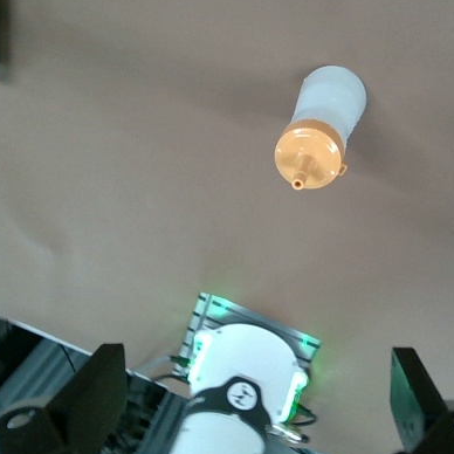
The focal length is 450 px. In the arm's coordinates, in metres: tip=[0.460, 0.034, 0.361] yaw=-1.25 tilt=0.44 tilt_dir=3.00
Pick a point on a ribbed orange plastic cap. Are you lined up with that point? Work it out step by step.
Ribbed orange plastic cap: at (308, 157)
Spot straight below the gripper: (331, 136)
Offset right in the picture ≈ -0.016 m
Offset up in the picture ≈ -0.014 m
Picture right, in the arm's axes = (cos(yaw), sin(yaw)) = (cos(-1.25), sin(-1.25)) = (0.315, -0.949)
Picture up, in the arm's axes = (-sin(yaw), cos(yaw)) = (0.949, 0.315)
Move = offset right * picture right + offset up * picture up = -0.016 * (0.315, -0.949) + (-0.014) * (0.949, 0.315) = (-0.018, 0.011) m
Target = tip + move = (0.460, 0.034) + (-0.018, 0.011) = (0.442, 0.045) m
Length of the move = sqrt((-0.018)^2 + 0.011^2) = 0.021 m
Lined up (within 0.02 m)? 0.021 >= 0.02, so no
